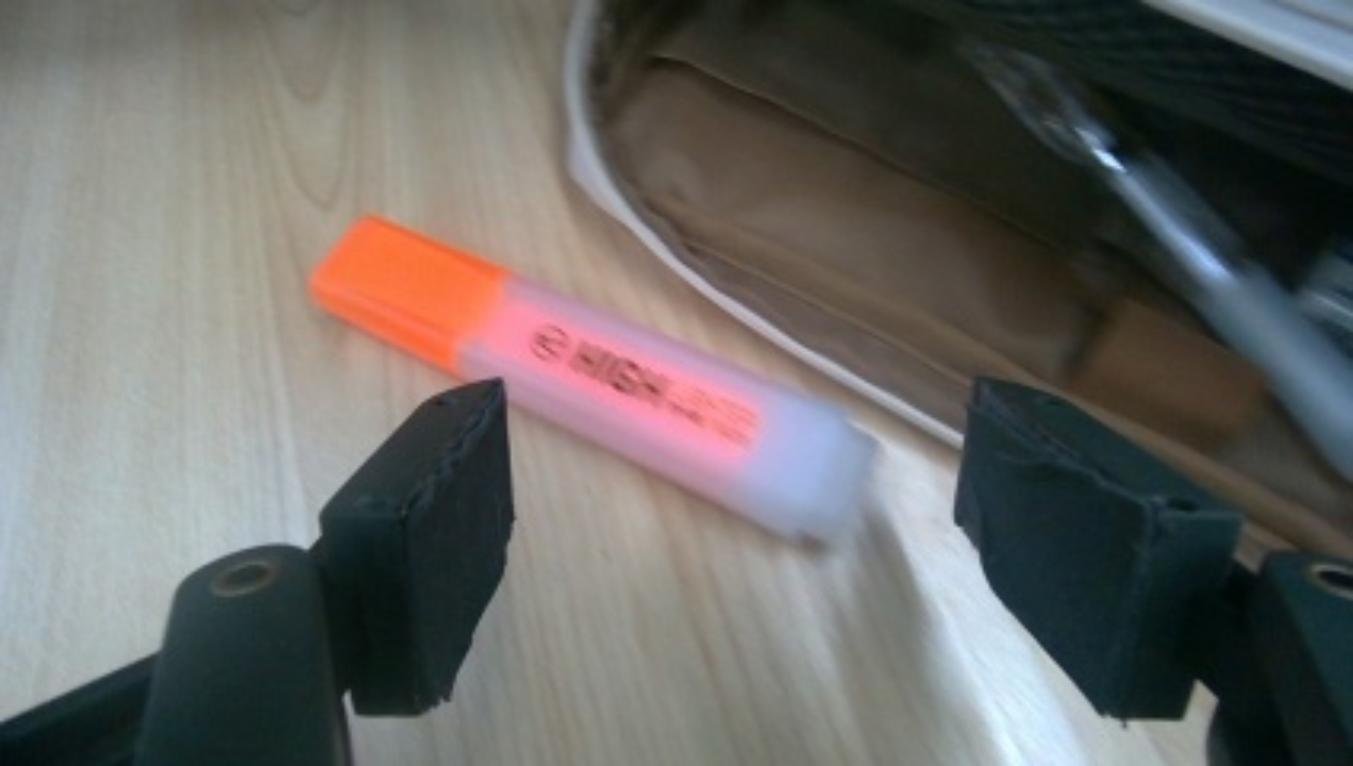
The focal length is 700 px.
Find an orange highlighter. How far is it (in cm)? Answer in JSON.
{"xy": [598, 381], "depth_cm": 13.2}
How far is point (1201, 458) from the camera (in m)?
0.119
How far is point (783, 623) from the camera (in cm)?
12.4
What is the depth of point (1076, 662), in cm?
7.5
